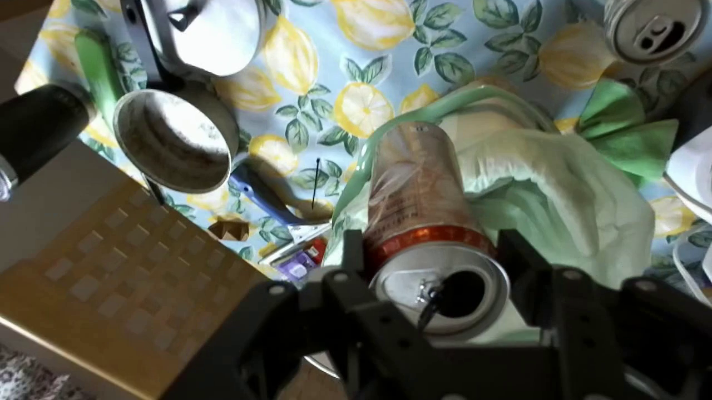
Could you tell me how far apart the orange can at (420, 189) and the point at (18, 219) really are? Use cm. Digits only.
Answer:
90.8
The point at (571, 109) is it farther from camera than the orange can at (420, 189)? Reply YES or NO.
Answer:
YES
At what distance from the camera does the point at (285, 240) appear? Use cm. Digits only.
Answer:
70.8
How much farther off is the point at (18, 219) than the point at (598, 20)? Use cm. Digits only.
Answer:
42.7
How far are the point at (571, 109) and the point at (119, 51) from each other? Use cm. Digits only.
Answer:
55.8
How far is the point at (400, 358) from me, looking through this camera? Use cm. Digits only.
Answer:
8.3
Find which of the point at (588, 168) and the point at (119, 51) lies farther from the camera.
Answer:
point at (119, 51)
